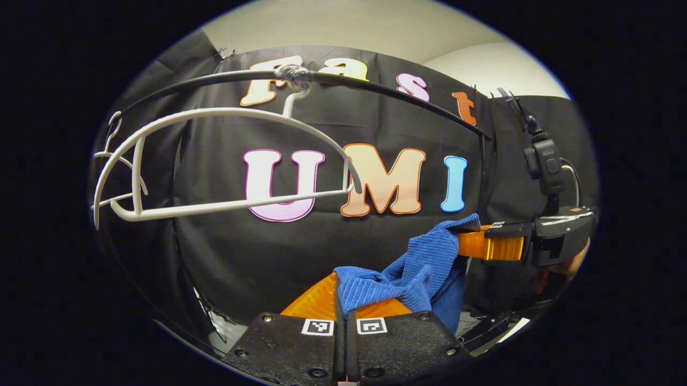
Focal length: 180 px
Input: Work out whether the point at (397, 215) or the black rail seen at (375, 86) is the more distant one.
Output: The point at (397, 215)
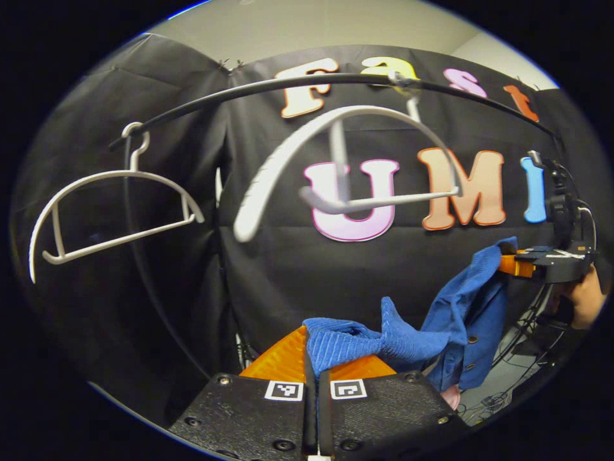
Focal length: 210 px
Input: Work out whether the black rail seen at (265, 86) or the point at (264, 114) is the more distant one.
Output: The point at (264, 114)
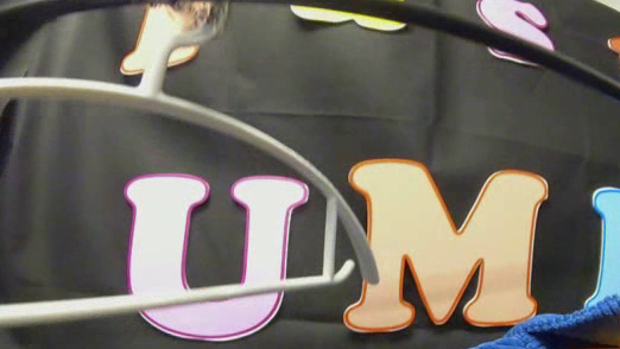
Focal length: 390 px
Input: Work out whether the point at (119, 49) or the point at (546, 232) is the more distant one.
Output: The point at (119, 49)
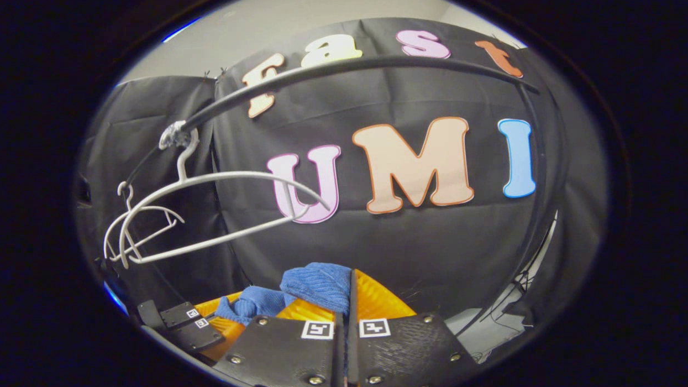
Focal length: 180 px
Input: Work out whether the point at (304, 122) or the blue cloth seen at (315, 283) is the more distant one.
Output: The point at (304, 122)
